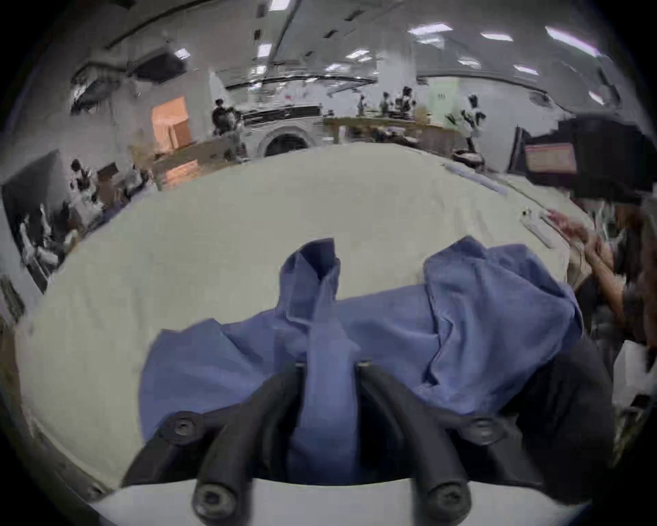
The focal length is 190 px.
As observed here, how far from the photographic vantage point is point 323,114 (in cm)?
115.7

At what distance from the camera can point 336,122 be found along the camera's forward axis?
124.7 centimetres

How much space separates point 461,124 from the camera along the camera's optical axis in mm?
2536

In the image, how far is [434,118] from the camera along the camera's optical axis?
3.43 m

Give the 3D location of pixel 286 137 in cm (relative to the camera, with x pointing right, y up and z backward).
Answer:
(-30.3, 91.2, -119.9)

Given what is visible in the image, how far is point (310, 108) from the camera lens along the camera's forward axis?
1084 millimetres

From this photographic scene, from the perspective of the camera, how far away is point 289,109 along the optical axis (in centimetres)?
103.8

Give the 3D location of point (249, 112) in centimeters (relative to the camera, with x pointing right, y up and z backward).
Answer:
(-52.2, 99.7, -96.2)

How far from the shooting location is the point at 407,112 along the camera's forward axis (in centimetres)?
171.3

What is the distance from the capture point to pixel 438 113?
3267 mm

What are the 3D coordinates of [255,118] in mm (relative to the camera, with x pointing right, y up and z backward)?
(-486, 966, -1005)

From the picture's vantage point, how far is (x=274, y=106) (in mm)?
994
